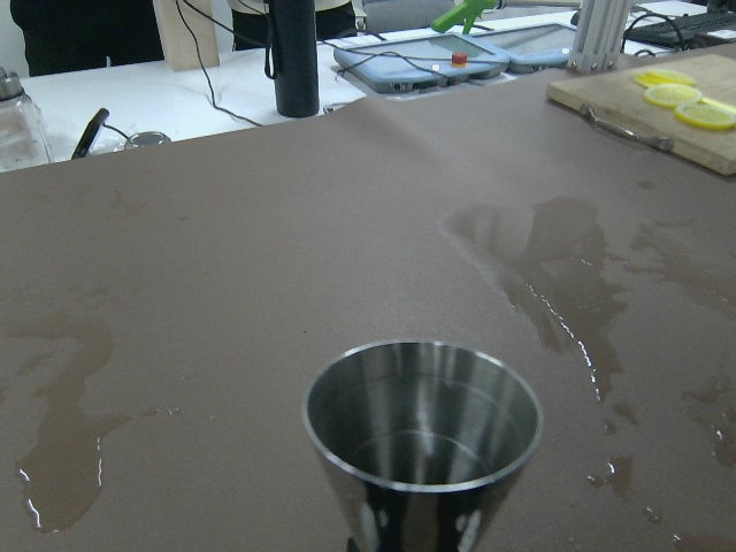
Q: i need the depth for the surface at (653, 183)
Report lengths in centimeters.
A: 48.0 cm
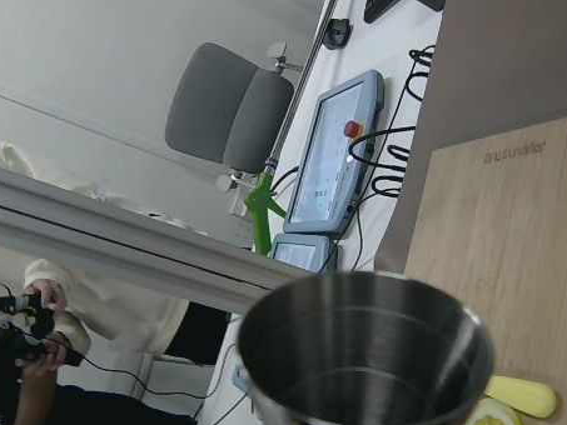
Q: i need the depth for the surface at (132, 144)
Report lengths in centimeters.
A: 253.4 cm
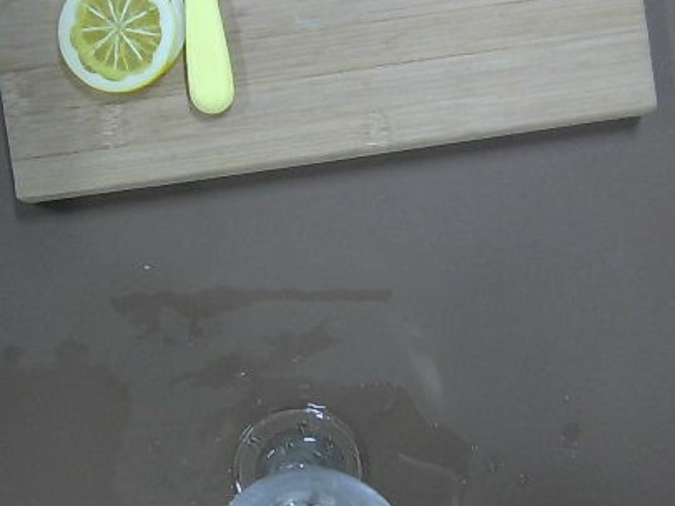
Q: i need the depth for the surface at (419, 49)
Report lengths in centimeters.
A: 39.7 cm
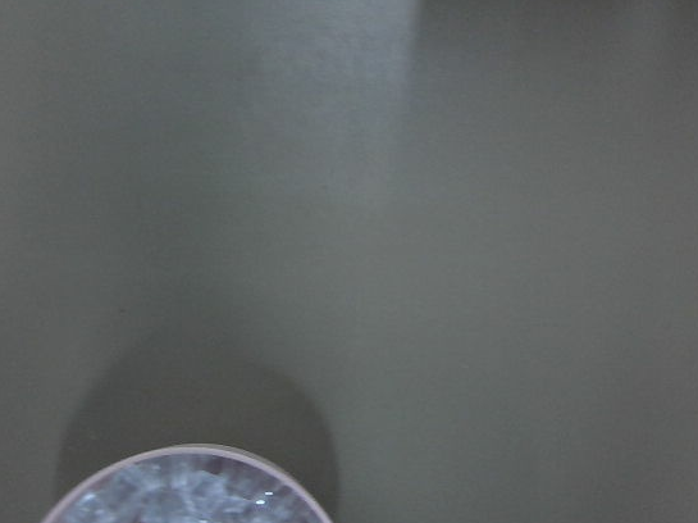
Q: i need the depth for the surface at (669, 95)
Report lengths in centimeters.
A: 46.7 cm
